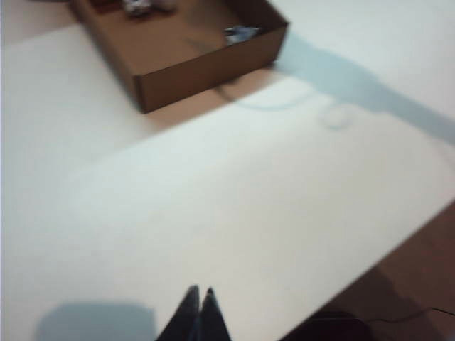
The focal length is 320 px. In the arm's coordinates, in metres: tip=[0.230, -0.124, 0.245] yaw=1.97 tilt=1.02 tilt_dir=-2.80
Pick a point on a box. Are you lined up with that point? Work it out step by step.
Box: at (205, 67)
Where the gripper would land if lowered vertically: (195, 336)
Error right in the image ≈ -0.011 m (measured parallel to the ground, though from here the point appears right of the landing spot)
Error up in the image ≈ 0.276 m
Image right, in the arm's axes = (cos(yaw), sin(yaw)) = (cos(1.97), sin(1.97)) = (-0.389, 0.921)
Image up, in the arm's axes = (-sin(yaw), cos(yaw)) = (-0.921, -0.389)
Move = error right * image right + error up * image up = -0.011 * (-0.389, 0.921) + 0.276 * (-0.921, -0.389) = (-0.250, -0.117) m
Goal = tip + move = (0.230, -0.124) + (-0.250, -0.117) = (-0.020, -0.241) m
Distance to move = sqrt((-0.250)^2 + (-0.117)^2) = 0.276 m
Lined up (within 0.02 m)? 0.276 >= 0.02, so no
